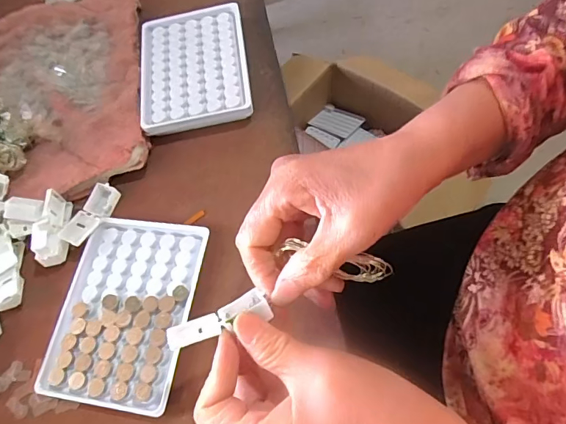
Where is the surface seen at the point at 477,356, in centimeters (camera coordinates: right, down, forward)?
(12.7, 9.5, 28.7)

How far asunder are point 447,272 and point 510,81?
0.33 m

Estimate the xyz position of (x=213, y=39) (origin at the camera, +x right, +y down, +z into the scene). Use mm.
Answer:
(-63, -158, 398)

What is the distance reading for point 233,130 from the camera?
14.55 inches

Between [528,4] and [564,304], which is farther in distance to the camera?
[528,4]

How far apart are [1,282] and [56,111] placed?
6.26 inches

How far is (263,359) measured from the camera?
21.6 cm

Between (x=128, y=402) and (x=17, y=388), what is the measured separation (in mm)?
86

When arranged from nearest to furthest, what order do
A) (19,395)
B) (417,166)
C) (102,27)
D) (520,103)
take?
(417,166), (520,103), (19,395), (102,27)

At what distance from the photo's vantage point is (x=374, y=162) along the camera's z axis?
0.23 m

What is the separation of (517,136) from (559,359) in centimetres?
12.9

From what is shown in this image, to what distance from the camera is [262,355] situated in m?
0.22

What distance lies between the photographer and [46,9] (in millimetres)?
448

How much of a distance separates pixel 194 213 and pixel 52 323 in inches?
5.16

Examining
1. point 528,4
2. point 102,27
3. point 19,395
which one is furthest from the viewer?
point 528,4

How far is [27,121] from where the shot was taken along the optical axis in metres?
0.39

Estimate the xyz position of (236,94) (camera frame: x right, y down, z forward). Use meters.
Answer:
(-0.040, -0.099, 0.366)

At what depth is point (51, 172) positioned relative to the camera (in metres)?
0.36

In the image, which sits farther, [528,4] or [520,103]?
[528,4]

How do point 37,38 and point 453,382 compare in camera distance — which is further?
point 37,38

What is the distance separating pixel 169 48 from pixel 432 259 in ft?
1.29

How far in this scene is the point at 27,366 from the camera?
0.990 feet

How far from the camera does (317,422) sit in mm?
192
